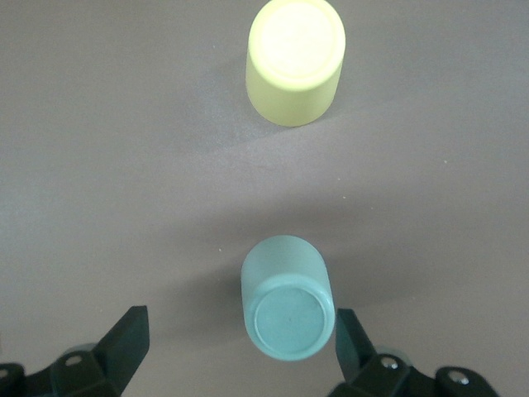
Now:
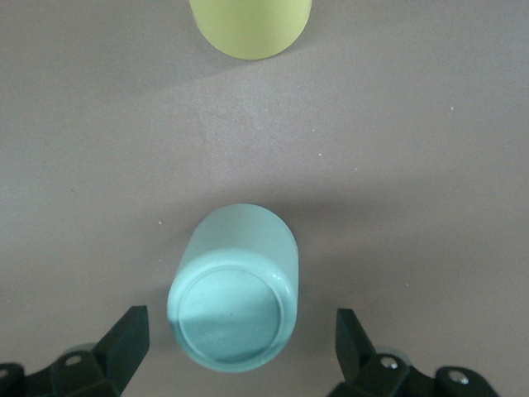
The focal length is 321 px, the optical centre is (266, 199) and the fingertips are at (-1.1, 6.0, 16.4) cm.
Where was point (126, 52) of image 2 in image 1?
[197, 120]
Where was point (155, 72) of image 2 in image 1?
[218, 135]
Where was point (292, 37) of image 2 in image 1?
[322, 111]
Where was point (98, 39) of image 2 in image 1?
[175, 111]
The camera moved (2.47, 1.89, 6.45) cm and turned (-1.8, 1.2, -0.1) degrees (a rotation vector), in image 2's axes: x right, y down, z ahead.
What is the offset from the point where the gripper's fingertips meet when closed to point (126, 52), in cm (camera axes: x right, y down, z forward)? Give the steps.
Same point in image 1: (197, 120)
Lens distortion: small
Without the rotation = (197, 120) rotated by (1.8, -1.2, 0.1) degrees = (189, 109)
Shift in x = 189 − 126 = 63 px
Pixels from centre = 189 − 266 = -77 px
Depth = (focal length × move right − pixels from centre × move ahead) / shift = (321 × 2.47 − (-77) × 6.45) / 63 = (792.87 − (-496.65)) / 63 = 1289.52 / 63 = 20.5 cm
Right of the camera = (x − centre x) × depth / focal length = (126 − 266) × 20.5 / 321 = -8.9 cm
Down from the camera = (y − centre y) × depth / focal length = (52 − 199) × 20.5 / 321 = -9.4 cm
From the fingertips = (right, down, depth) − fingertips = (-8.9, -9.4, 20.5) − (-1.1, 6.0, 16.4) = (-7.8, -15.4, 4.1) cm
Between the fingers? no
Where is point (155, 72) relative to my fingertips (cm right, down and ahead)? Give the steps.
Same point in image 1: (218, 135)
Lens distortion: small
Without the rotation = (218, 135) rotated by (1.8, -1.2, 0.1) degrees = (211, 124)
Shift in x = 211 − 155 = 56 px
Pixels from centre = 211 − 266 = -55 px
Depth = (focal length × move right − pixels from centre × move ahead) / shift = (321 × 2.47 − (-55) × 6.45) / 56 = (792.87 − (-354.75)) / 56 = 1147.62 / 56 = 20.5 cm
Right of the camera = (x − centre x) × depth / focal length = (155 − 266) × 20.5 / 321 = -7.1 cm
Down from the camera = (y − centre y) × depth / focal length = (72 − 199) × 20.5 / 321 = -8.1 cm
From the fingertips = (right, down, depth) − fingertips = (-7.1, -8.1, 20.5) − (-1.1, 6.0, 16.4) = (-6.0, -14.1, 4.1) cm
Between the fingers? no
